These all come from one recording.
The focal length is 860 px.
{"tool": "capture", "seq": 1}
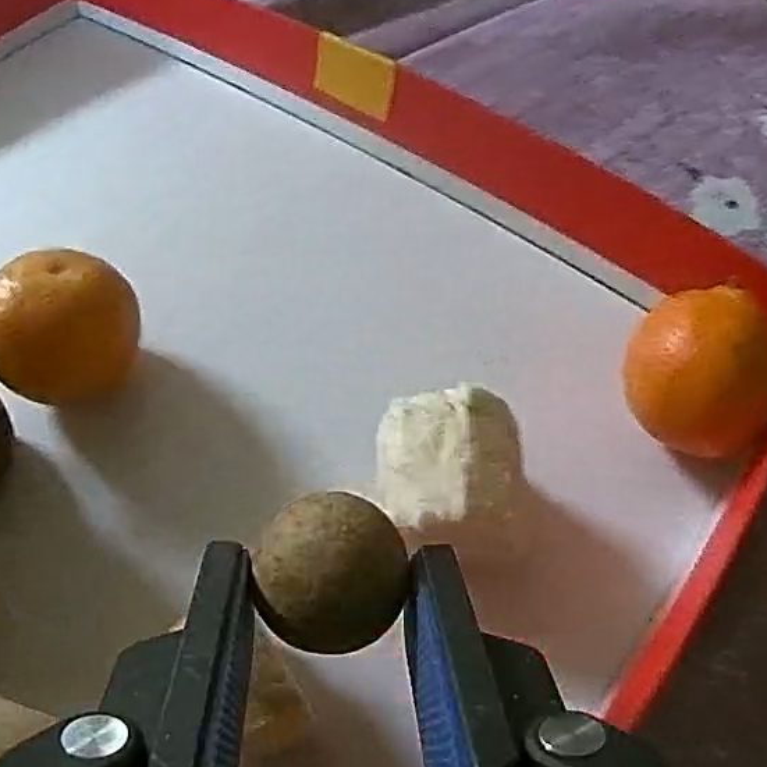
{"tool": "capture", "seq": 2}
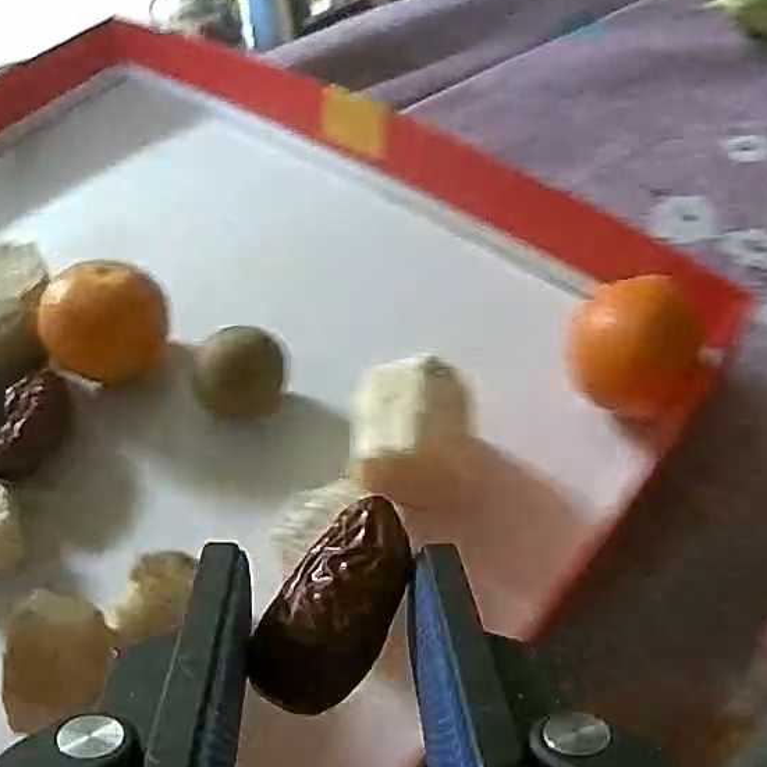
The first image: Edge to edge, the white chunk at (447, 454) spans 2.5 cm.
